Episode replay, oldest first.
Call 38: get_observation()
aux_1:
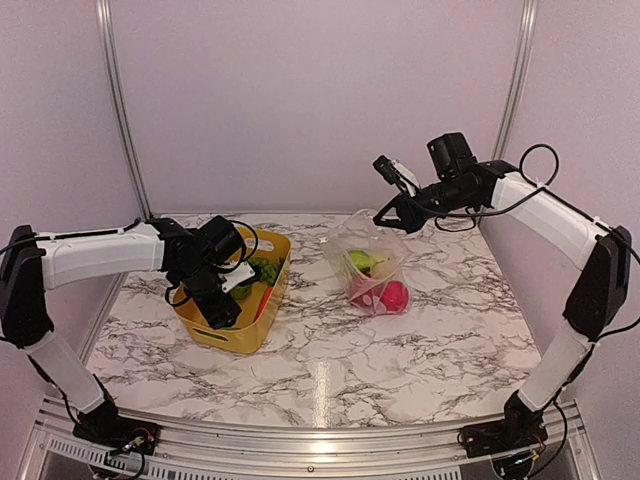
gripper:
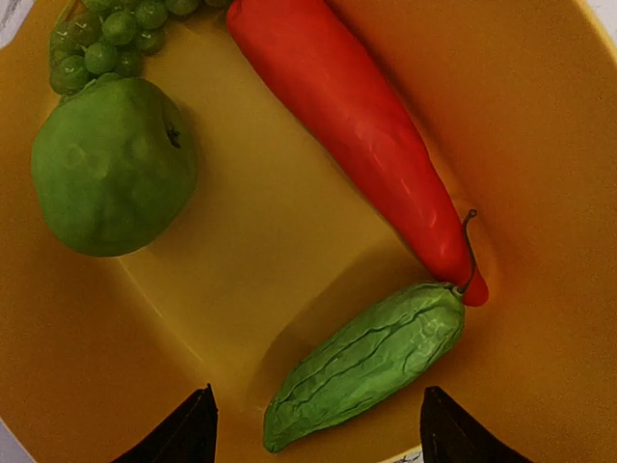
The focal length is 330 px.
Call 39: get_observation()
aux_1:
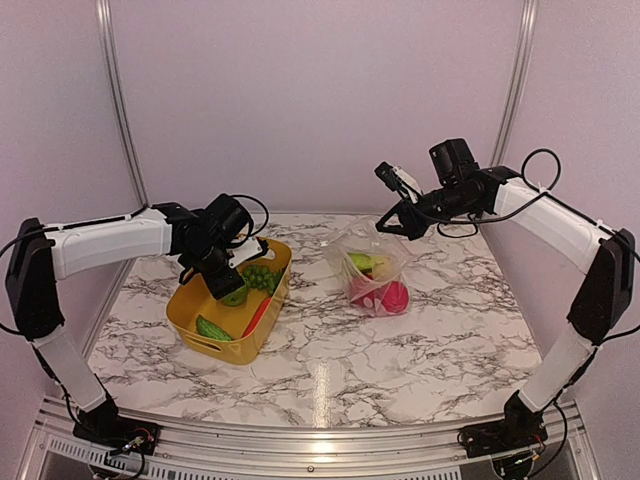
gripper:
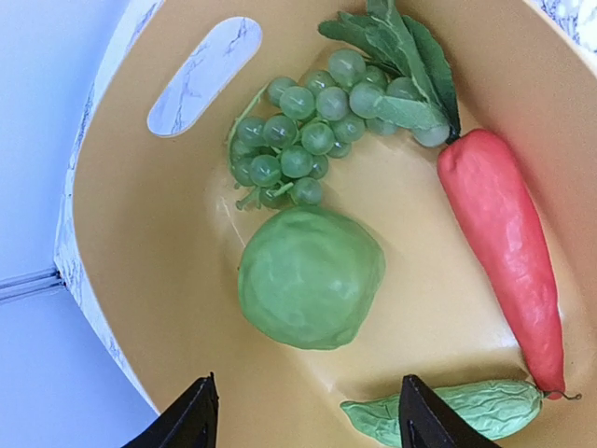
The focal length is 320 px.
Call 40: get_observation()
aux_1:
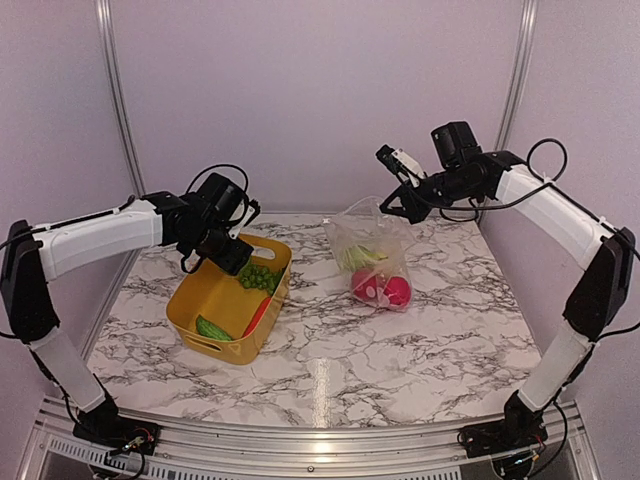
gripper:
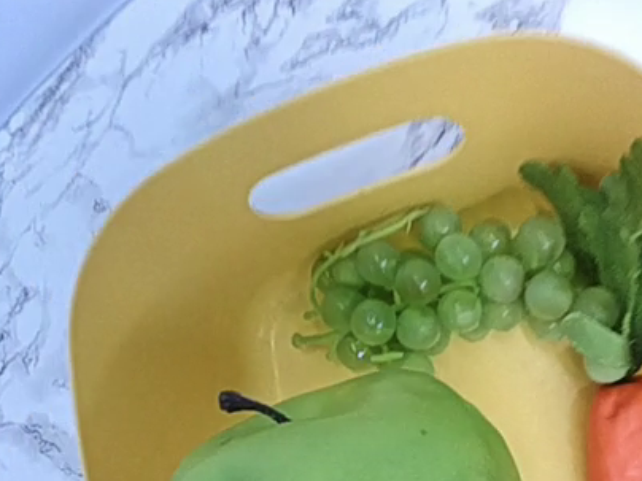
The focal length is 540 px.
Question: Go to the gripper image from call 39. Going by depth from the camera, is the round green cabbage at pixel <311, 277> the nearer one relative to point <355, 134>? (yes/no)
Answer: yes

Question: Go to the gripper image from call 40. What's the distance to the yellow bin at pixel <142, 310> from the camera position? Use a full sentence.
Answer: From where the picture was taken, the yellow bin at pixel <142, 310> is about 19 centimetres away.

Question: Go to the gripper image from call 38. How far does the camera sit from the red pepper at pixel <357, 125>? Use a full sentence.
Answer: The red pepper at pixel <357, 125> is at a depth of 11 centimetres.

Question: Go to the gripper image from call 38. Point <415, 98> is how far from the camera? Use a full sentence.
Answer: The estimated depth of point <415, 98> from the camera is 11 centimetres.

